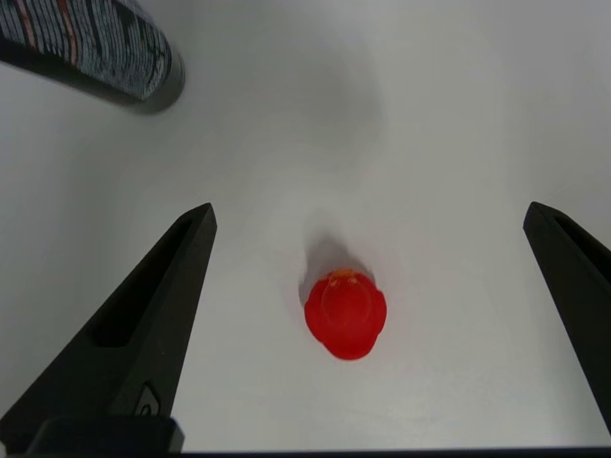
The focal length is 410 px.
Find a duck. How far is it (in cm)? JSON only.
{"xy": [345, 313], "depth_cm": 21.3}
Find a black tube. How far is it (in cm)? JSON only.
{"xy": [78, 51], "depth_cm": 14.3}
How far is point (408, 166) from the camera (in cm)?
25.6
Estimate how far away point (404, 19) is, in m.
0.254
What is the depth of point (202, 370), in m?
0.248
